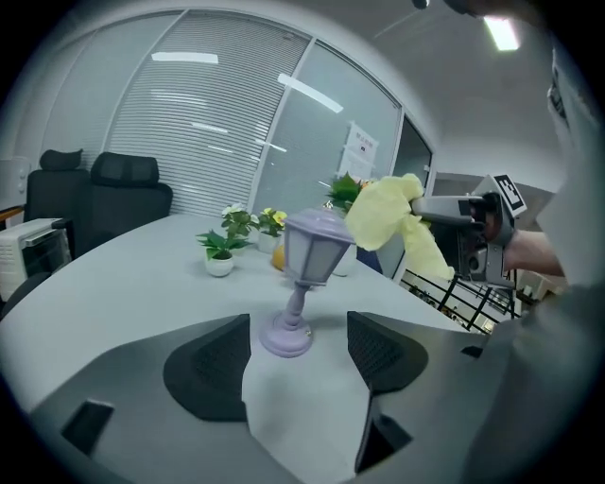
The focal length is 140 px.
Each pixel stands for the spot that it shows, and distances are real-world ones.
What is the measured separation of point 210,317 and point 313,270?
0.566ft

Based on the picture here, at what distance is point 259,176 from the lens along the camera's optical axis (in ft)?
2.631

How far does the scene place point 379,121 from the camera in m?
0.989

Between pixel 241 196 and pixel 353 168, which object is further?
pixel 353 168

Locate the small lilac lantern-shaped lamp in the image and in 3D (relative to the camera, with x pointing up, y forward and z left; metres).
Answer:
(304, 274), at (-0.031, 0.136, -0.003)

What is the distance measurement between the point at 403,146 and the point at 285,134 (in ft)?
5.252

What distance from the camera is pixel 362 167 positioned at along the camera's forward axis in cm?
106.9

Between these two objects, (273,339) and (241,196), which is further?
(241,196)

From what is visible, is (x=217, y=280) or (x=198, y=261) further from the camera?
(x=198, y=261)

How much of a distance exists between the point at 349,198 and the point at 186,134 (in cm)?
95.1

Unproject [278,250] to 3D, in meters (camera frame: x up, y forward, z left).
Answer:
(-0.021, 0.405, 0.068)

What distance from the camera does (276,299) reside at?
0.267 m

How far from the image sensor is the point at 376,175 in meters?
1.154

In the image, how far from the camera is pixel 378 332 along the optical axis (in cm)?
5.8

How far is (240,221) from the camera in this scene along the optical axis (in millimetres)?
367

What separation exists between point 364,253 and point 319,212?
1.041 metres

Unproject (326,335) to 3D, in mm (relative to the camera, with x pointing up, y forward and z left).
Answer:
(-153, 210, -40)

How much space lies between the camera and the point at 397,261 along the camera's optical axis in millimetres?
2021
